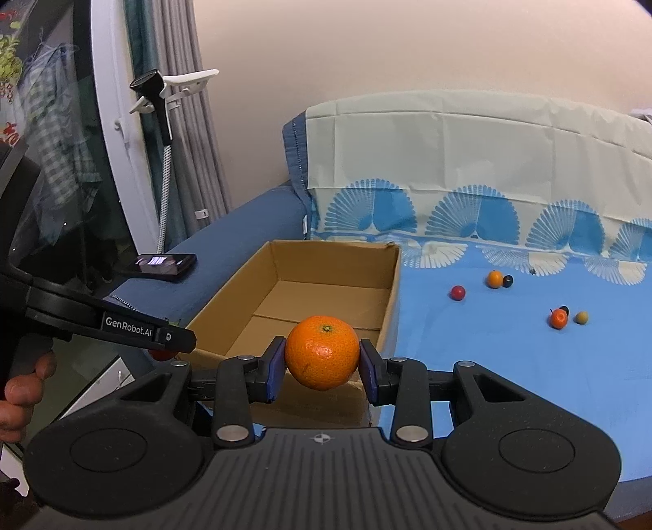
<question>distance from camera to the spot at column 125, row 393 in m? Just the number.</question>
<answer>0.069</answer>
<question>what depth is the spot at column 150, row 174 at
Use m. Just the number.</question>
<answer>0.982</answer>
<question>the spot at column 287, row 175 further from lens than the spot at column 563, row 280
Reply YES or NO.</question>
<answer>YES</answer>
<question>Kindly provide the distance between the spot at column 150, row 174 and the spot at column 125, row 393. Use m. Just the number.</question>
<answer>1.167</answer>
<question>Tell me the distance from the viewpoint to the spot at column 539, row 142. Use m. Just the number.</question>
<answer>0.615</answer>
<question>Any idea how far the spot at column 287, row 175 is from the spot at column 295, row 228 in m? Just the number.</question>
<answer>0.401</answer>
<question>Tell me the distance between the spot at column 563, row 280 and the spot at column 539, row 142. Use m. Just the number.</question>
<answer>0.373</answer>
<question>From where this photo was taken, how far away is the spot at column 385, row 102 in m? Just the number.</question>
<answer>0.748</answer>
